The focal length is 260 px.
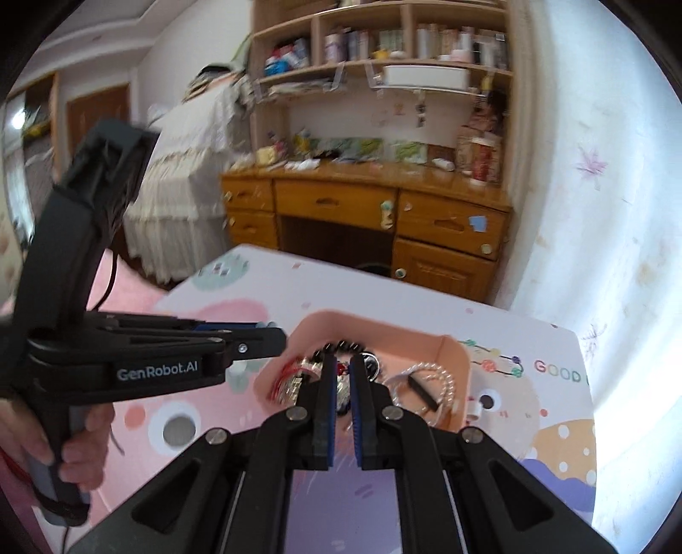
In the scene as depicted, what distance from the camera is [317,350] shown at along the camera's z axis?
11.33 inches

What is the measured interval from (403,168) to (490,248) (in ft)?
1.571

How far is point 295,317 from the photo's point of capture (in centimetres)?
34.9

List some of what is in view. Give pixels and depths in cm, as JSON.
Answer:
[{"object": "wooden desk", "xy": [366, 205], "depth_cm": 81.0}, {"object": "bed", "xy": [183, 179], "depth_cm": 104.1}]

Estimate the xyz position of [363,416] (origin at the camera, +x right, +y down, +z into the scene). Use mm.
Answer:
(7, 40, 79)

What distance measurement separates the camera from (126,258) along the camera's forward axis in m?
1.877

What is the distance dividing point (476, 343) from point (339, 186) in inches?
27.12

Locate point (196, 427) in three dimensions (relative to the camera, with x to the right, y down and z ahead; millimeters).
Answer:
(-149, 137, 212)

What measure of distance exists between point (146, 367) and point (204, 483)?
1.79 inches

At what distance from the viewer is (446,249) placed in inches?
29.88

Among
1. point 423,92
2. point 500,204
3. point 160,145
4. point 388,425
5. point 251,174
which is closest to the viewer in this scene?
point 388,425

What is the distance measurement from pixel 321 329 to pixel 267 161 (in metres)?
1.035

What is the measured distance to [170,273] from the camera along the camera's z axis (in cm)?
149.9

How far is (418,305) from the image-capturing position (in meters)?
0.364

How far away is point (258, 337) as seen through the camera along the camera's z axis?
15.3 cm

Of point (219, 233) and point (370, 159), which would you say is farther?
point (219, 233)

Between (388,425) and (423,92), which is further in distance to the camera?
(423,92)

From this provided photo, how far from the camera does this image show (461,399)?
18.6 cm
